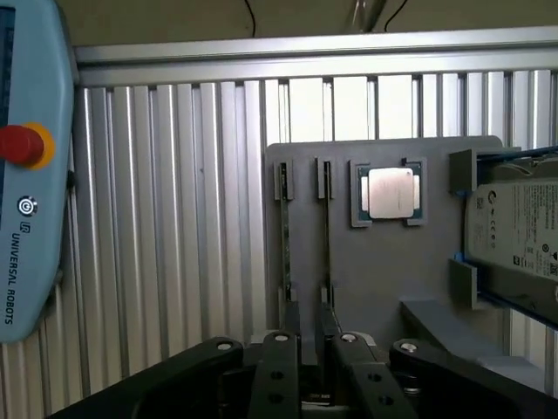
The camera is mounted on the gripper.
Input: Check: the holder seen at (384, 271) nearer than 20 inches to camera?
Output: yes
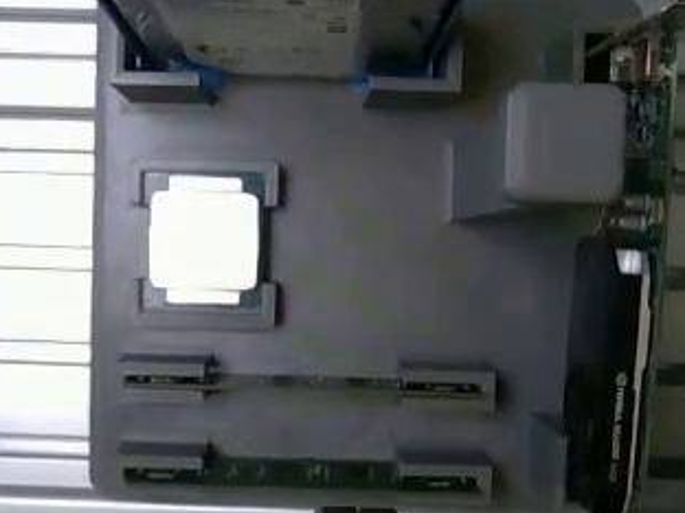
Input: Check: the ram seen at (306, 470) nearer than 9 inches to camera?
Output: no
